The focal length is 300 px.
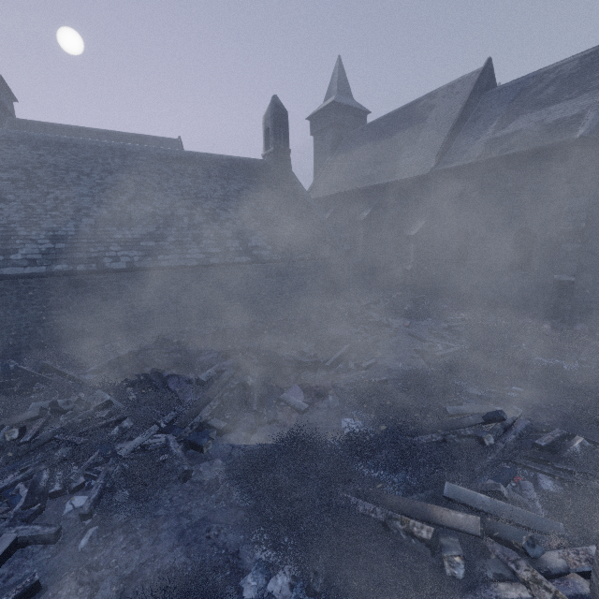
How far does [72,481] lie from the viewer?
4766 millimetres

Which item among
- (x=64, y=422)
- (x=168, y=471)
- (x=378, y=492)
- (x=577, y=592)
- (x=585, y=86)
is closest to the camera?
(x=577, y=592)

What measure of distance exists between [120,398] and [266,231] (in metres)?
10.9

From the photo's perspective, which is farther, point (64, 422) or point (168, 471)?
point (64, 422)

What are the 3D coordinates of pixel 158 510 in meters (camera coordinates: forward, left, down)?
(4.38, 2.06, 3.09)

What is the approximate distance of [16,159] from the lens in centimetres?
1329

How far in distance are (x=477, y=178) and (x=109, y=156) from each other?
732 inches

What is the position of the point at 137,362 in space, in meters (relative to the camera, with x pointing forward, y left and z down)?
(8.10, 4.39, 1.71)

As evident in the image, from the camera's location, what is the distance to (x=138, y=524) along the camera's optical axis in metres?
4.16

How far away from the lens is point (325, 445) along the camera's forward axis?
17.8 feet

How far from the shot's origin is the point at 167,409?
651 cm

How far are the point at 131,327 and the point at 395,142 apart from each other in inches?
775

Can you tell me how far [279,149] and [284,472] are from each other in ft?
65.1

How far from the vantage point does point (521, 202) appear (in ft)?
43.2

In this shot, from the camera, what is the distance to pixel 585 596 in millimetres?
2818

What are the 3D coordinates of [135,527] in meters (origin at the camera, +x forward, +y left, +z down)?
(4.12, 2.26, 3.13)

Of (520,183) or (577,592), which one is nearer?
(577,592)

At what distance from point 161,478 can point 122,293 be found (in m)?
9.19

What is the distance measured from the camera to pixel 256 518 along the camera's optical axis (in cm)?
419

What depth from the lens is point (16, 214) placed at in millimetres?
11422

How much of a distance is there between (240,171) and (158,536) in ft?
60.0

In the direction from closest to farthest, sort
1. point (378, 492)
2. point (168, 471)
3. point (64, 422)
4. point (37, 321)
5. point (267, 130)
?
1. point (378, 492)
2. point (168, 471)
3. point (64, 422)
4. point (37, 321)
5. point (267, 130)

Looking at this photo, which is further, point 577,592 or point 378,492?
point 378,492
